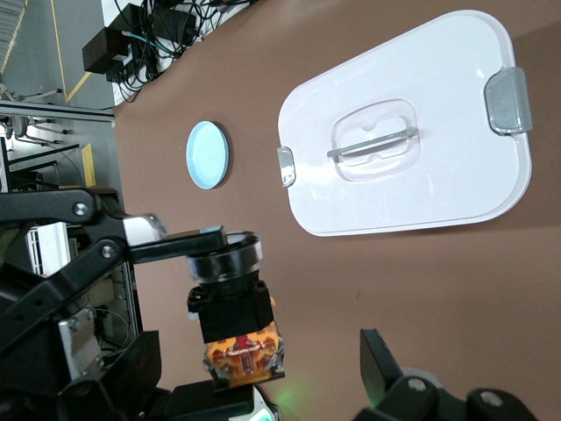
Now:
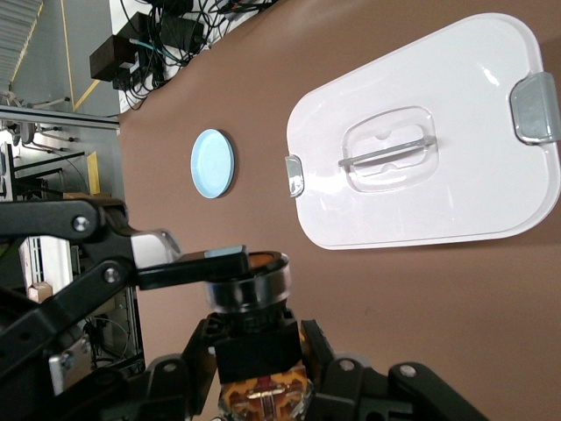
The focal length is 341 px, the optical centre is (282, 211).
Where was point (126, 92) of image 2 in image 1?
[120, 84]
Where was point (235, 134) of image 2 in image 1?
[229, 126]
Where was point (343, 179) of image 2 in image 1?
[332, 169]
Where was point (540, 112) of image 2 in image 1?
[511, 105]
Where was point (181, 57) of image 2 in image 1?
[173, 49]
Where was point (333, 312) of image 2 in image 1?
[326, 297]
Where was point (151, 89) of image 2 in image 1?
[145, 81]
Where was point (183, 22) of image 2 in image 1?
[175, 14]
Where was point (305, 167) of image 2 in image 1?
[296, 158]
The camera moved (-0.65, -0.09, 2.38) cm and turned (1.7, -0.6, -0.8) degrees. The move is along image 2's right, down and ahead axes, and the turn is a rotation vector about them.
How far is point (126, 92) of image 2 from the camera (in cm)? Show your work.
In image 1: (120, 84)
Lens distortion: small
Without the rotation = (120, 84) rotated by (-1.7, 0.6, 0.8) degrees = (128, 94)
Disparity in x = 128 − 126 = 2 px, too small to triangulate
Depth by eye ≈ 123.3 cm
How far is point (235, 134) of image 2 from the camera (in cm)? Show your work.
In image 1: (229, 126)
Lens distortion: small
Without the rotation = (229, 126) rotated by (-1.7, 0.6, 0.8) degrees = (234, 136)
Disparity in y = 136 − 134 = 2 px, too small to triangulate
Depth by eye ≈ 85.5 cm
